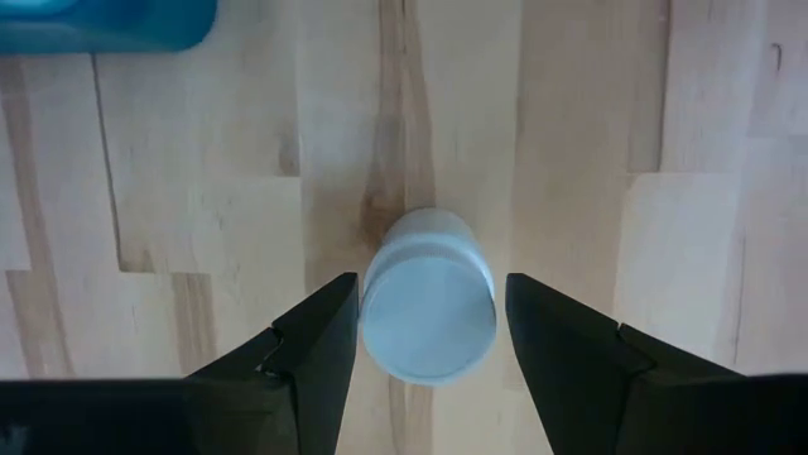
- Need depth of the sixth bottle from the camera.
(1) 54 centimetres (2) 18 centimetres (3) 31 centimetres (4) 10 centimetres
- 4
